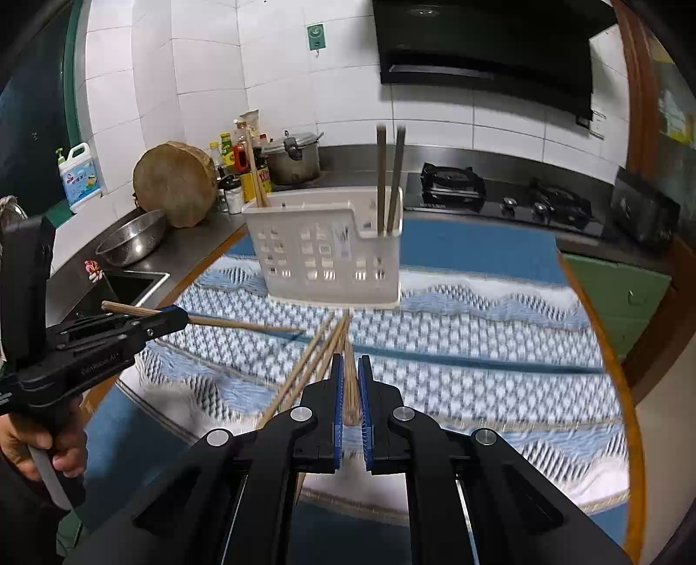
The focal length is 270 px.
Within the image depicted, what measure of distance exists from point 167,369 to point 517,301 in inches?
19.67

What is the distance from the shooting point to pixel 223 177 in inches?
28.58

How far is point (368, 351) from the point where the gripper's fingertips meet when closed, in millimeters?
177

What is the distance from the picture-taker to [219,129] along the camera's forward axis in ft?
2.73

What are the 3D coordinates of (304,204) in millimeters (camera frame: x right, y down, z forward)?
(-57, -122, 340)

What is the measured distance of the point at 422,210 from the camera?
66.7 cm

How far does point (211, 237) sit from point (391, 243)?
57.6cm

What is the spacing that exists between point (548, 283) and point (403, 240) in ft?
0.91

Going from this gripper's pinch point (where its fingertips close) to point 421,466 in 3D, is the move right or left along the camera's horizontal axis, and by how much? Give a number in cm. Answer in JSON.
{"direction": "right", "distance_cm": 1.6}

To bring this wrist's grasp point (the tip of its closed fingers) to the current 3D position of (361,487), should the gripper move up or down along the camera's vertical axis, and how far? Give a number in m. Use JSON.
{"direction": "down", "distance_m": 0.127}

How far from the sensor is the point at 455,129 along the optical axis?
2.813 feet

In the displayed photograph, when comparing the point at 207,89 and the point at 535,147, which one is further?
the point at 535,147

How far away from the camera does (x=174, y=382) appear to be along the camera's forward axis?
11.09 inches

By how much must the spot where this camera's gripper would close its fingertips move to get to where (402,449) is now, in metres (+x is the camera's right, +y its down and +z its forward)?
(0.014, 0.005, -0.066)

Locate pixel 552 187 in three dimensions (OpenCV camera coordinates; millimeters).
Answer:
(760, -403, 715)

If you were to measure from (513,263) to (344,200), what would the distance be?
30.6cm

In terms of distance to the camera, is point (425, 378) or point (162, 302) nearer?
point (425, 378)

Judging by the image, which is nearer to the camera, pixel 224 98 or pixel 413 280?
pixel 413 280

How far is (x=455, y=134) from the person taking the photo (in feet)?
2.86

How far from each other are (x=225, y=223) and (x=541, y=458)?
2.872 feet

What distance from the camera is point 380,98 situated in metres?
0.85

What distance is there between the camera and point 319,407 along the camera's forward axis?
0.263ft

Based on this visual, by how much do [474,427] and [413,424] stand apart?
0.649 ft

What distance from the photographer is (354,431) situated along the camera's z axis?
0.23 metres

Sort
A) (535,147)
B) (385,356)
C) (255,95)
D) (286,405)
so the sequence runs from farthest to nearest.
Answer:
1. (255,95)
2. (535,147)
3. (385,356)
4. (286,405)

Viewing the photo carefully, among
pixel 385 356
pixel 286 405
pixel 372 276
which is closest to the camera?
pixel 286 405

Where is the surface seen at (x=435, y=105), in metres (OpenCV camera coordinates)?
(0.347, -0.746, 0.814)
